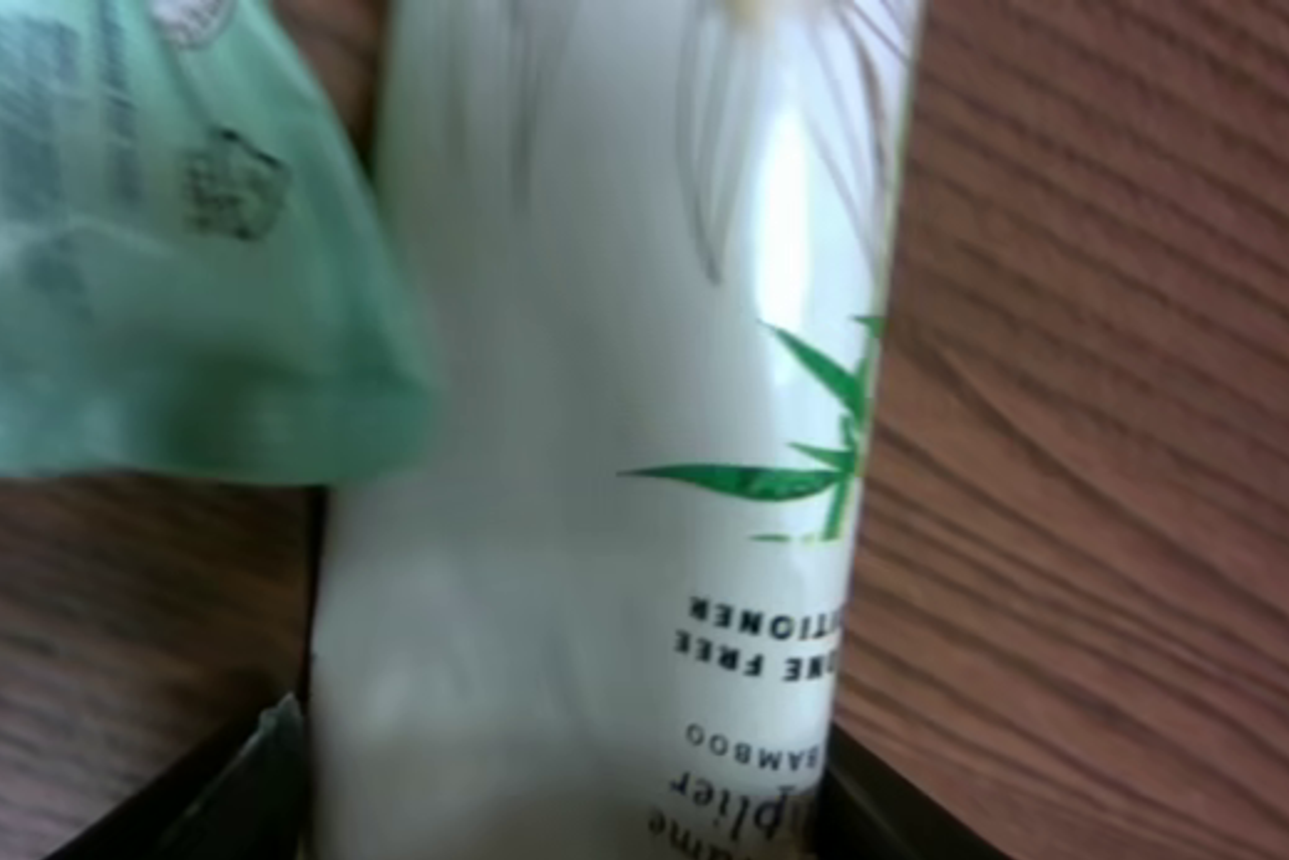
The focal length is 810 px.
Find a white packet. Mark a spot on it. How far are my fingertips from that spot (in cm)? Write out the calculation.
Where the fingertips would meet: at (527, 740), depth ≈ 9.5 cm
White packet: at (582, 592), depth ≈ 7.9 cm
Ahead = object depth - fingertip depth = 7.9 - 9.5 = -1.6 cm
Right of the fingertips ≈ 0.5 cm
Down from the fingertips ≈ -2.0 cm
Distance = √(ahead² + right² + down²) = √((-1.6)² + 0.5² + (-2.0)²) = 2.6 cm
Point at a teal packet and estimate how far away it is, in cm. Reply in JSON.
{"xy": [70, 274], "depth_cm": 8.7}
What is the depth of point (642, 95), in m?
0.075
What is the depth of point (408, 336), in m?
0.090
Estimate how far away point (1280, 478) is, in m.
0.146
